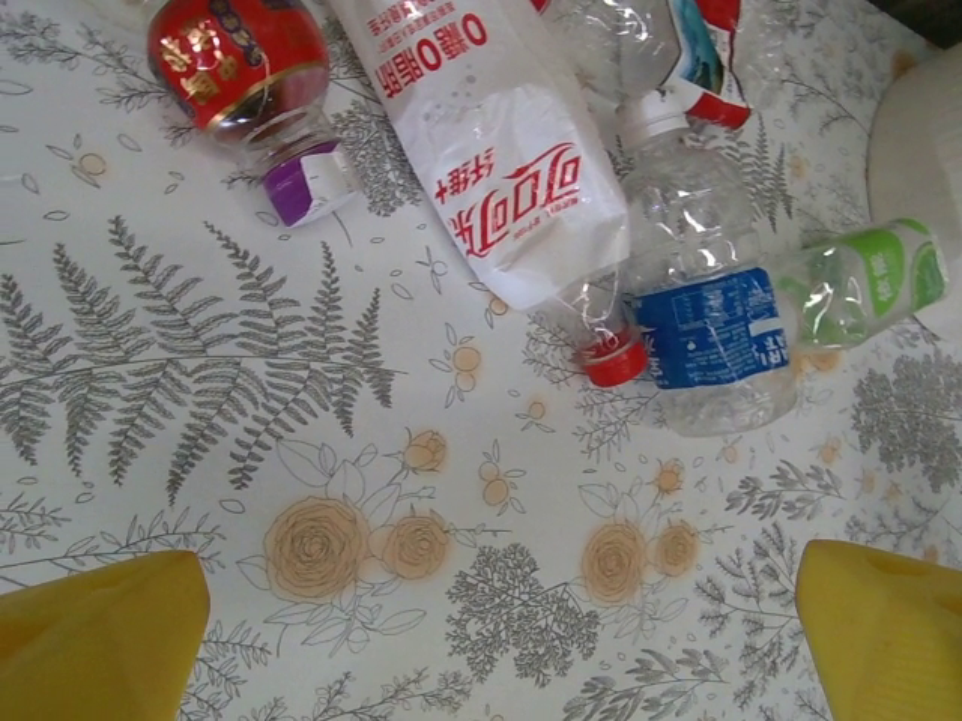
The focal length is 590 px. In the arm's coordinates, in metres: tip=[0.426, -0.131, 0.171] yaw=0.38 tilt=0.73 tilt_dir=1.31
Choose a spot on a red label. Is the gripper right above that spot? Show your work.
Red label: pixel (218, 53)
Where the gripper would land: (309, 490)
Offset right in the image ≈ -0.040 m
Offset up in the image ≈ 0.137 m
Image right, in the arm's axes = (cos(yaw), sin(yaw)) = (cos(0.38), sin(0.38)) = (0.929, 0.371)
Image up, in the arm's axes = (-sin(yaw), cos(yaw)) = (-0.371, 0.929)
Move = offset right × image right + offset up × image up = -0.040 × (0.929, 0.371) + 0.137 × (-0.371, 0.929) = (-0.088, 0.112) m
Target = tip + move = (0.426, -0.131) + (-0.088, 0.112) = (0.338, -0.019) m
Length of the move = √((-0.088)² + 0.112²) = 0.142 m
Lined up (within 0.02 m)? 0.142 ≥ 0.02, so no
